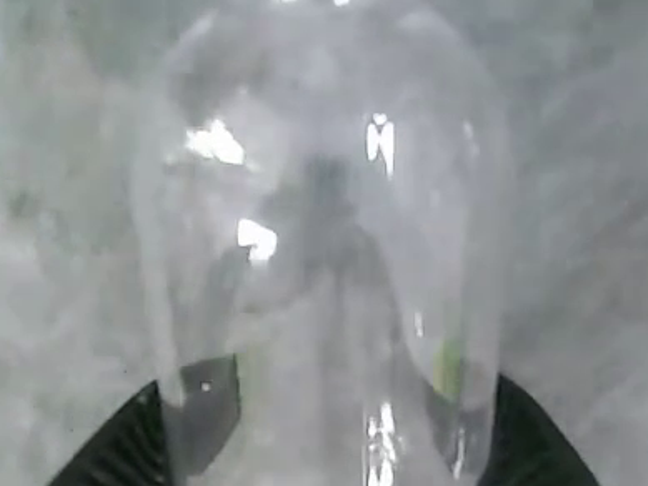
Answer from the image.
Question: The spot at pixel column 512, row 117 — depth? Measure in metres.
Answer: 0.098 m

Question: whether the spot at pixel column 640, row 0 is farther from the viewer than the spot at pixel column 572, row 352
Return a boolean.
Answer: false

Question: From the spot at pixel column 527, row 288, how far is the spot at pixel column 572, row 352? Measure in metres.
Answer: 0.014 m

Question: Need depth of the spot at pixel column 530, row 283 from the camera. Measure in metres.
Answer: 0.109 m

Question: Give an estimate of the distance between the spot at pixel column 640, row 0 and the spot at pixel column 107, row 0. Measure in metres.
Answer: 0.068 m

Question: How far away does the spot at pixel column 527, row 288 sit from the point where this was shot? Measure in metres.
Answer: 0.109 m

